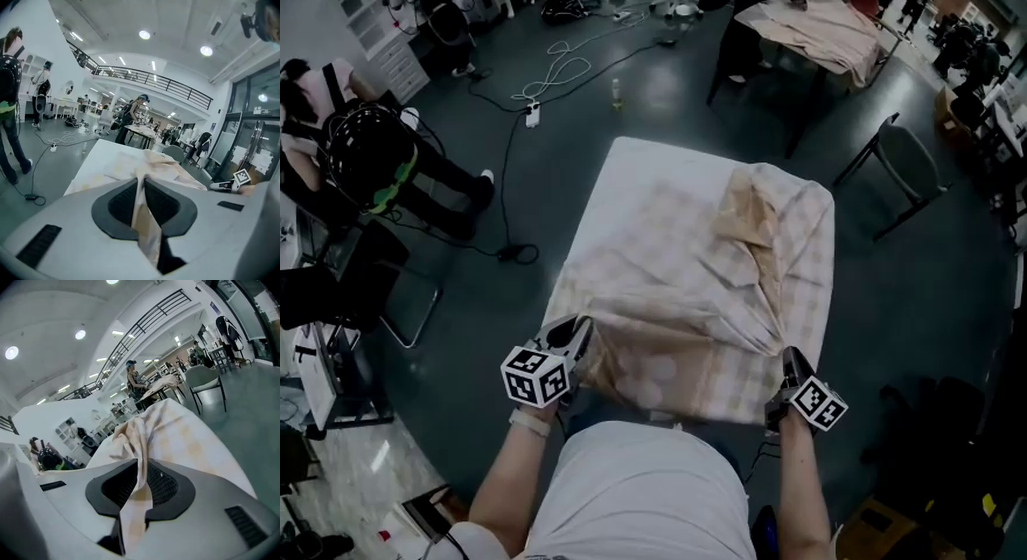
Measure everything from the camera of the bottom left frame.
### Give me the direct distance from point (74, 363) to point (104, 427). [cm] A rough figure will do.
599 cm

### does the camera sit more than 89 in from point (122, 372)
yes

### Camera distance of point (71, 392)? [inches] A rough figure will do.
179 in

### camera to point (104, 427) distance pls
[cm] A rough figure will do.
379 cm

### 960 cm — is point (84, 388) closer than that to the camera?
yes

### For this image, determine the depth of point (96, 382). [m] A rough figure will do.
6.16 m

